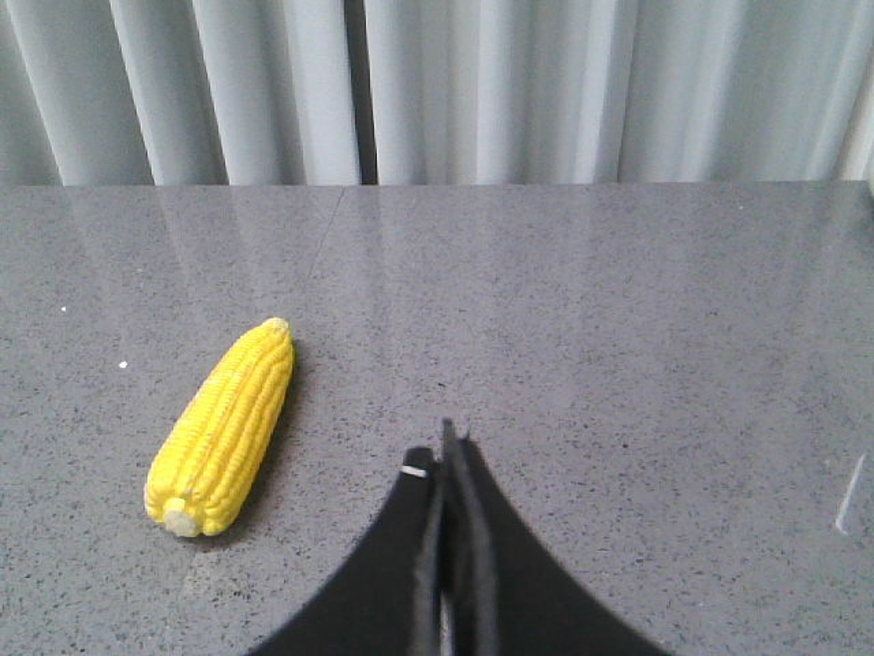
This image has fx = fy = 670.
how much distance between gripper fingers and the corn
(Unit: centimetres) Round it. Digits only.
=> 26
